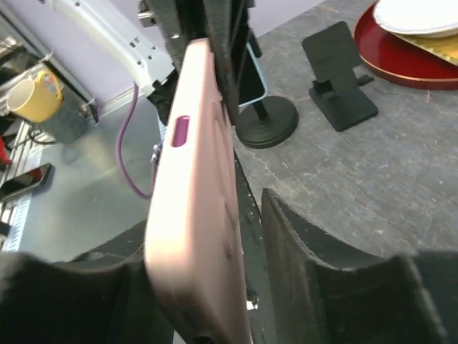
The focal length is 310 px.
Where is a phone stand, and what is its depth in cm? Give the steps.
Location: (331, 50)
Opposite edges: (316, 34), (359, 122)
Size in pixels = sqrt((359 - 316)**2 + (122 - 34)**2) = 98 px
Actual size ~ 14.7 cm
Distance from the camera = focal length * actual size / size in pixels = 310 * 14.7 / 98 = 46.5 cm
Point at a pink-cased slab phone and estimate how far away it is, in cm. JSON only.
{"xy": [194, 253], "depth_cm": 7.0}
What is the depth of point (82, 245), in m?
0.545
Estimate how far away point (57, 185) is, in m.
0.692
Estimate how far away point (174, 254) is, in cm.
6.8
